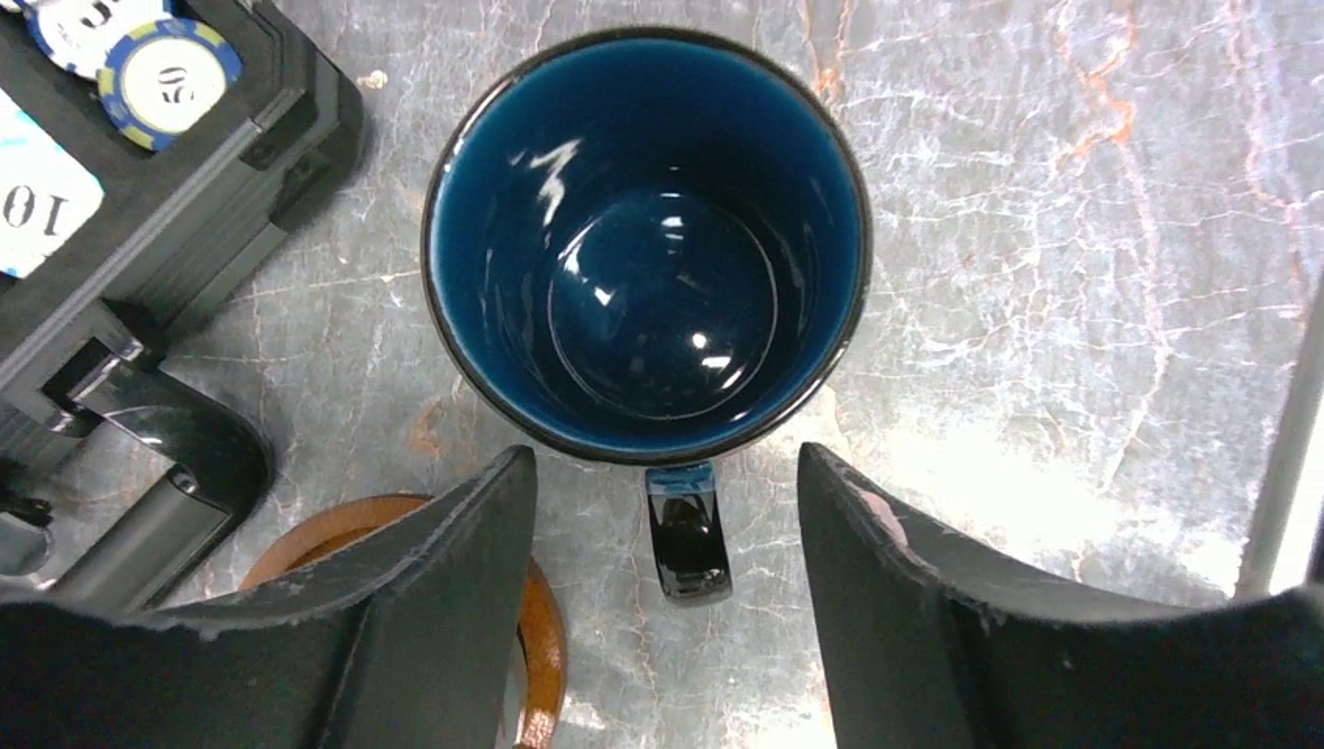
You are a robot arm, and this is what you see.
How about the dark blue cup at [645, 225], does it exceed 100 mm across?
no
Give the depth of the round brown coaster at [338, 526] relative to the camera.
The depth is 21.3 cm.
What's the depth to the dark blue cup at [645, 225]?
Somewhere near 19.0 cm.
